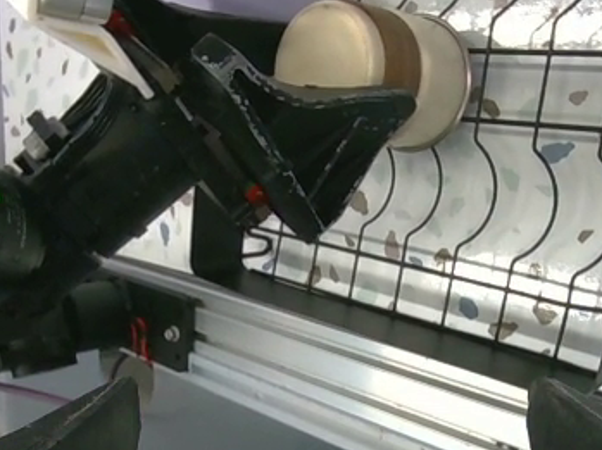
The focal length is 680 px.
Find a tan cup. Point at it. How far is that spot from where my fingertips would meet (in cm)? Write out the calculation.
Where the fingertips would meet: at (331, 395), depth ≈ 14.9 cm
Tan cup: at (342, 43), depth ≈ 32.1 cm
Ahead = object depth − fingertip depth = 32.1 − 14.9 = 17.2 cm
Right of the fingertips ≈ 0.4 cm
Down from the fingertips ≈ -14.6 cm
Straight-line distance = √(ahead² + right² + down²) = √(17.2² + 0.4² + (-14.6)²) = 22.6 cm
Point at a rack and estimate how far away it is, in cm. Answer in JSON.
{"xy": [490, 252], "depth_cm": 40.9}
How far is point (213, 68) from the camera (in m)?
0.226
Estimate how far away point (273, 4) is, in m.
0.368
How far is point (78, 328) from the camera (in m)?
0.586
